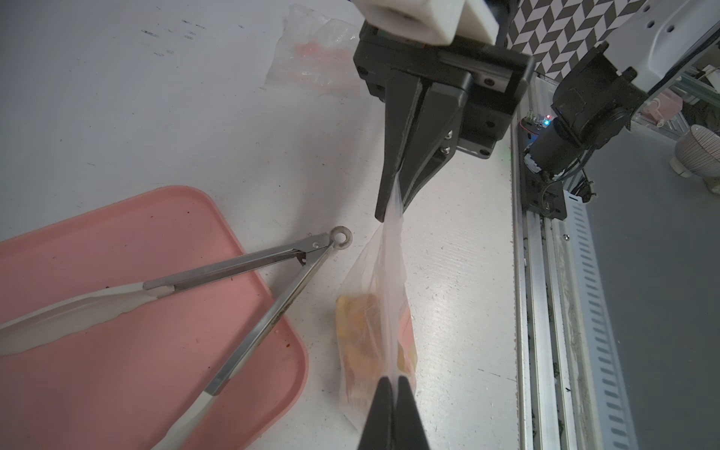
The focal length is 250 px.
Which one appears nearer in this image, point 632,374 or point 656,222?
point 632,374

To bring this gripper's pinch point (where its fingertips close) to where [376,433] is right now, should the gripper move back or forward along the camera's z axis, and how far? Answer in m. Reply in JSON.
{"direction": "back", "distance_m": 0.028}

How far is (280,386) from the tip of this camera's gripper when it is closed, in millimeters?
143

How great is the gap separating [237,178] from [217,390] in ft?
0.617

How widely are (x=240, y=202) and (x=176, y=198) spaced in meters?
0.055

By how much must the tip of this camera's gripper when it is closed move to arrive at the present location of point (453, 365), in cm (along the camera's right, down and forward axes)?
(7.4, 6.6, 15.1)

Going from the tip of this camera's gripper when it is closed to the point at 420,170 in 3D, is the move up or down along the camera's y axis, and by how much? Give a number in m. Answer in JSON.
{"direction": "up", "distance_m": 0.089}

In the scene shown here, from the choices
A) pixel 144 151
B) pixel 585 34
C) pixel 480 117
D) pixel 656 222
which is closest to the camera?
pixel 480 117

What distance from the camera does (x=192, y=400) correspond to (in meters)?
0.183

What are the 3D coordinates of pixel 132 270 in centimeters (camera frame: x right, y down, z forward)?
(-20.2, 2.5, 20.7)

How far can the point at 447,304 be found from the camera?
27.2 cm

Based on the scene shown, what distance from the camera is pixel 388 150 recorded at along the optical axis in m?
0.155

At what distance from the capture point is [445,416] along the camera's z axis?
225mm

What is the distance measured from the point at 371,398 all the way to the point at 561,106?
0.403 meters

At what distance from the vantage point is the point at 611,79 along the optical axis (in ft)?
0.919

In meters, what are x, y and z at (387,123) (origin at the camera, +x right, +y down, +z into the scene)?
(0.007, -0.064, 0.152)

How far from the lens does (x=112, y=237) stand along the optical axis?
0.704 feet

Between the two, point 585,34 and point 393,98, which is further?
point 585,34

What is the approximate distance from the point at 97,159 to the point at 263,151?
149 mm

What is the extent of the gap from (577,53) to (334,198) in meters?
0.632

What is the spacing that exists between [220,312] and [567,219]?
1.489 feet

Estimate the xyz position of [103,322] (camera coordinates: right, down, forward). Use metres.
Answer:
(-0.205, 0.060, 0.189)

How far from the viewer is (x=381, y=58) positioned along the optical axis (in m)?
0.147

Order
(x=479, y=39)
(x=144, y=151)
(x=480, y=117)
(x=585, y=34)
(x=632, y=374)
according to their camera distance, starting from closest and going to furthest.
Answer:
1. (x=479, y=39)
2. (x=480, y=117)
3. (x=144, y=151)
4. (x=632, y=374)
5. (x=585, y=34)

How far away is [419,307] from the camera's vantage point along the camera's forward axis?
10.31 inches

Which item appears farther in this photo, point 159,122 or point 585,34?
point 585,34

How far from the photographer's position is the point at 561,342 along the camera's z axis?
28.8 centimetres
